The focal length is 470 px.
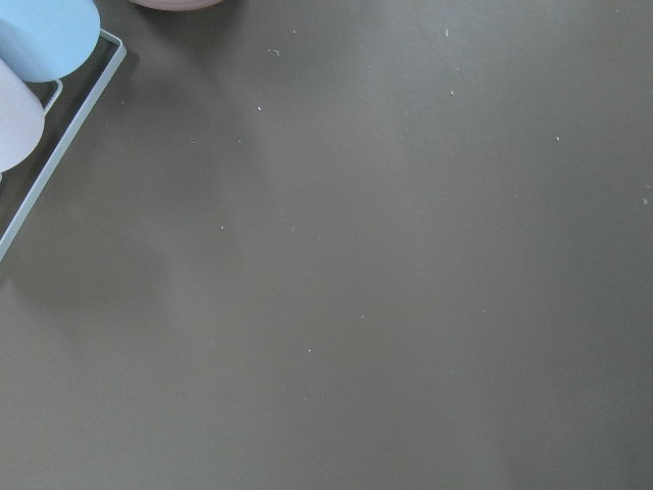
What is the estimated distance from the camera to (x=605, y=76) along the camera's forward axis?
47.4 centimetres

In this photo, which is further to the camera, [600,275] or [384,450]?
[600,275]

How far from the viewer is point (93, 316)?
0.381m

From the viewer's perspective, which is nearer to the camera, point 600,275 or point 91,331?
point 91,331

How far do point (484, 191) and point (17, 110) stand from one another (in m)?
0.371

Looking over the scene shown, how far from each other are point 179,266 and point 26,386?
0.484 ft

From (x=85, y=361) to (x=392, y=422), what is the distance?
258 millimetres

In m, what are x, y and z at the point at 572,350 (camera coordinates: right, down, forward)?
(0.229, 0.096, 0.442)

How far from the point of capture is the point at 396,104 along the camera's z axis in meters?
0.437

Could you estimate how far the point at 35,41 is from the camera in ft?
0.940

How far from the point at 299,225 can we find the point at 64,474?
27.0 centimetres

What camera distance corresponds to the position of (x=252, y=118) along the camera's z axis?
0.416 m

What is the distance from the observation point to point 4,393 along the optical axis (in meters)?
0.366

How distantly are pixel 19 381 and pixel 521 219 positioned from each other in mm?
449

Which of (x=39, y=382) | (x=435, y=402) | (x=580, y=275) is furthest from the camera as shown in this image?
(x=580, y=275)

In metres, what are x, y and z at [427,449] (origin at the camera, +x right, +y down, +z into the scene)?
(0.087, 0.175, 0.412)

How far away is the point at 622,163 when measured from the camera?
18.41 inches

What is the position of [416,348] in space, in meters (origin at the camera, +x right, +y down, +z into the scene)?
(0.079, 0.089, 0.419)

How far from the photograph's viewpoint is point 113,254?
388 millimetres

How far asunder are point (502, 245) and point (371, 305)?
136 millimetres

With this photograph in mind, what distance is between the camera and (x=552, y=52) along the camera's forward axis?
18.39 inches

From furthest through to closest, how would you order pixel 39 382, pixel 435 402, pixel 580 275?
pixel 580 275, pixel 435 402, pixel 39 382

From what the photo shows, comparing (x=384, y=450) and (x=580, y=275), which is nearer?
(x=384, y=450)
